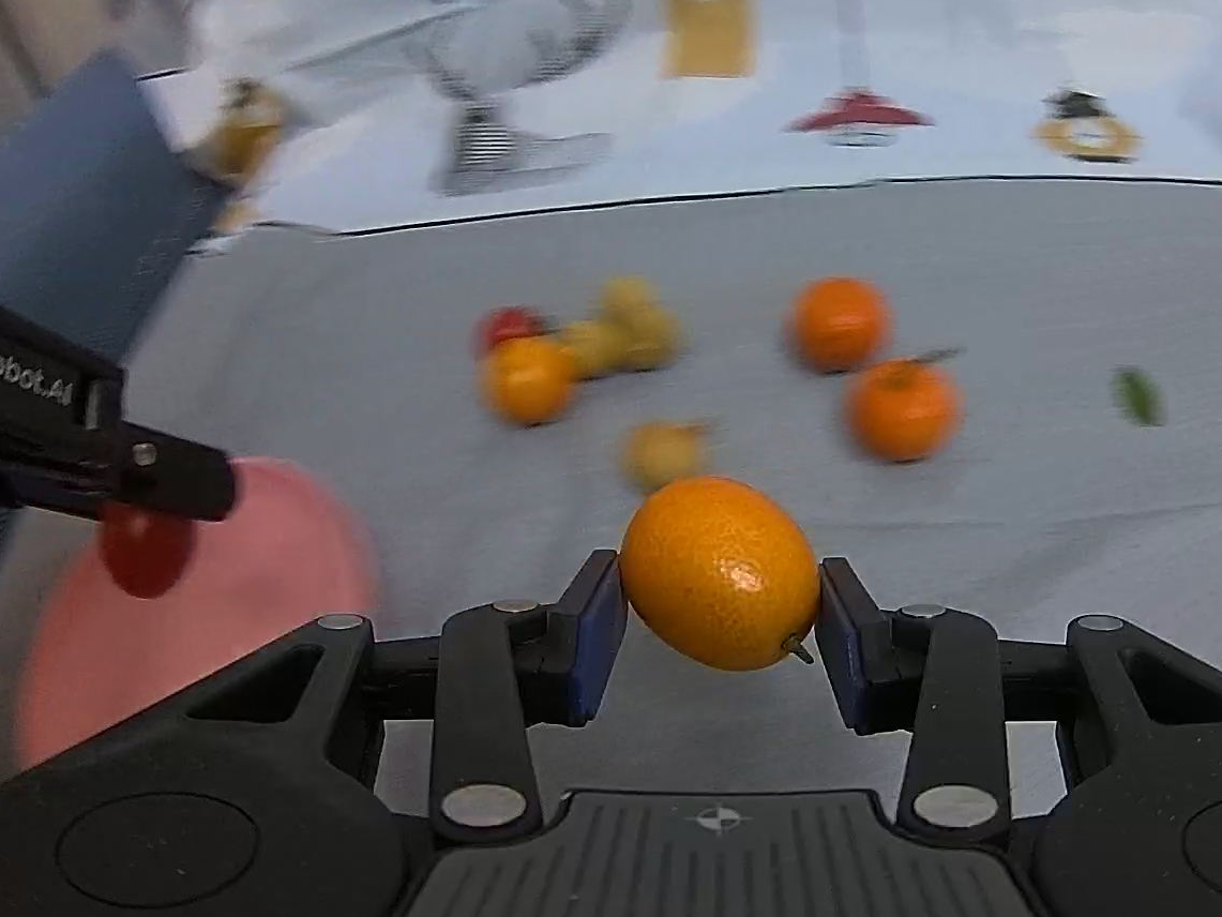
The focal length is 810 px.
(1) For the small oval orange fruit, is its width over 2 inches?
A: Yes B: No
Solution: B
